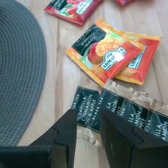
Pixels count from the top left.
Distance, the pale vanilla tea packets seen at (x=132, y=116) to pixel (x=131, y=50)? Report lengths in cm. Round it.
8 cm.
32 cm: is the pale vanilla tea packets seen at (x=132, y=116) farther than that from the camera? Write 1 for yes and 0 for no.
0
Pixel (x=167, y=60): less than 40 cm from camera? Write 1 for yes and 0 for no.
1
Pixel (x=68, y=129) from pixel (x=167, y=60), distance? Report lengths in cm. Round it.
16 cm.
